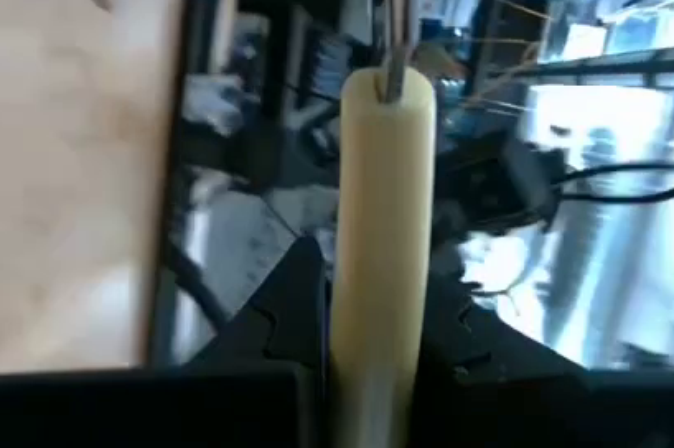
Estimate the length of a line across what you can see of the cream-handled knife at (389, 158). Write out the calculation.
Real span ≈ 1.1 cm
Edge pixels: (342, 156), (432, 160)
Apparent span = √((432 − 342)² + (160 − 156)²) = 90 px
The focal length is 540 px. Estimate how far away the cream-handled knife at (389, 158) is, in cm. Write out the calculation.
Depth = focal length × real span / apparent span = 540 × 1.1 / 90 = 6.6 cm
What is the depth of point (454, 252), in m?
0.318
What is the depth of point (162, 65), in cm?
57.9
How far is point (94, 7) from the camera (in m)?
0.438
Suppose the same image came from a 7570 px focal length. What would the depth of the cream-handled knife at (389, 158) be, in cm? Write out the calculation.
Depth = focal length × real span / apparent span = 7570 × 1.1 / 90 = 92.5 cm
